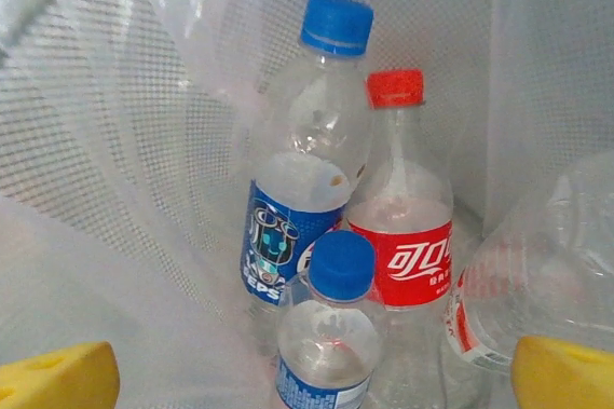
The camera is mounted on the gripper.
Input: Of the two objects the red-capped bottle near (398, 245) and the short blue-capped bottle near (326, 356), which is at the greater distance from the gripper's fingertips?
A. the red-capped bottle
B. the short blue-capped bottle
Output: A. the red-capped bottle
Input: Gripper fingertips to the tall blue-capped bottle near (308, 158), straight line: more than 2 inches?
A. No
B. Yes
Output: B. Yes
